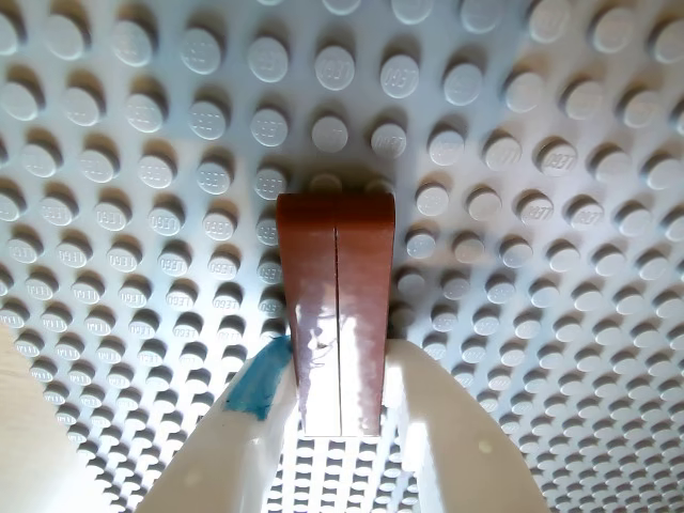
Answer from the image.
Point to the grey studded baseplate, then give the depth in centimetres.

<556, 160>, 10.0 cm

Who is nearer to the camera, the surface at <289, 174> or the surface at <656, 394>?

the surface at <289, 174>

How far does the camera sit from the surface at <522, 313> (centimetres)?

approximately 13.3 cm

